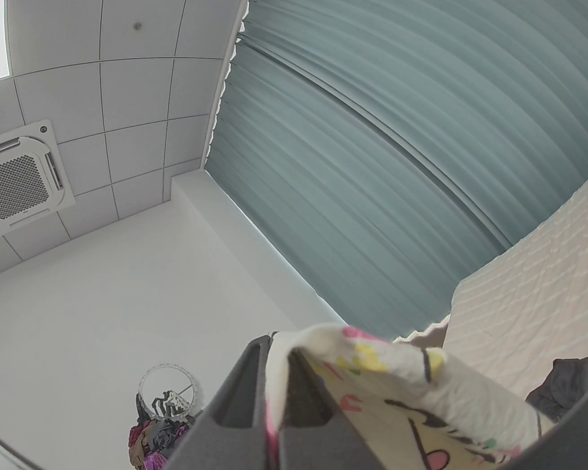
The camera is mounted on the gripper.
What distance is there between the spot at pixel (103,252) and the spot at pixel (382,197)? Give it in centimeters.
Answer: 269.3 centimeters.
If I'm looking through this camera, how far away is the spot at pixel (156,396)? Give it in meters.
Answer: 1.514 meters.
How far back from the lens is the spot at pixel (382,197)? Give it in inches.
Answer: 62.8 inches.
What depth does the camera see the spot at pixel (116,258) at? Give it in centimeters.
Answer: 202.4 centimeters.
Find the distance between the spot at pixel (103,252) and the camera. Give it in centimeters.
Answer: 198.0 centimeters.
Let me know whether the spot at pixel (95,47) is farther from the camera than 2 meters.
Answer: No.
